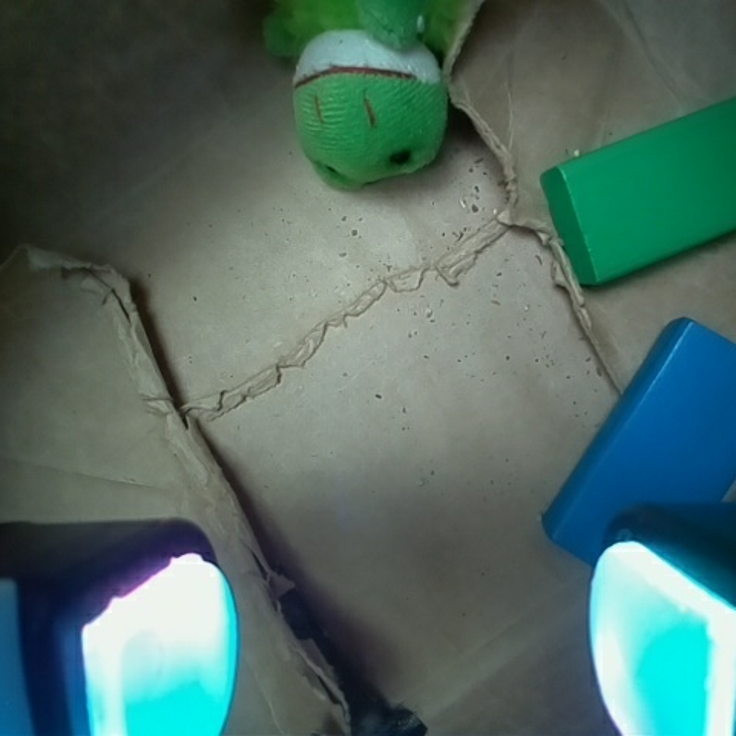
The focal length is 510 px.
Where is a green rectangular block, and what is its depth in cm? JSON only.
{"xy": [683, 183], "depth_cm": 12.8}
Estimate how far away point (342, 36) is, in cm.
11.3
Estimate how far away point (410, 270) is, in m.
0.152
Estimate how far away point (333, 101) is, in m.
0.116
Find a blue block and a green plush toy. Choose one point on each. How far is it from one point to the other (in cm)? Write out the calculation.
Blue block: pixel (675, 433), depth ≈ 13.0 cm
Green plush toy: pixel (371, 95), depth ≈ 11.5 cm
Offset across the image ≈ 11.2 cm
Depth offset = 13.0 - 11.5 = 1.5 cm
Total distance = √(offset across the image² + depth offset²) = √(11.2² + 1.5²) = 11.3 cm
